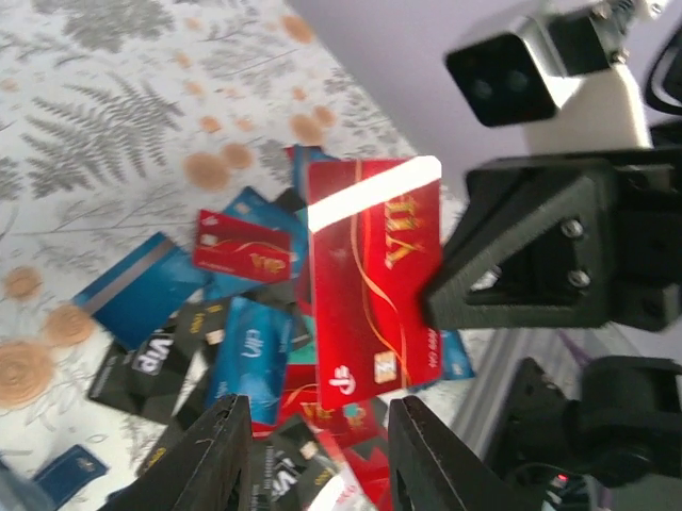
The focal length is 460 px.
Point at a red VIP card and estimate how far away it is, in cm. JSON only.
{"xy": [243, 249], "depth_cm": 38.1}
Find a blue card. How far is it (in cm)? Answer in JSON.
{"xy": [249, 369], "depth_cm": 33.5}
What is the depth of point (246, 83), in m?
0.487
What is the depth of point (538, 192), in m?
0.175
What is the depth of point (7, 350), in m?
0.267
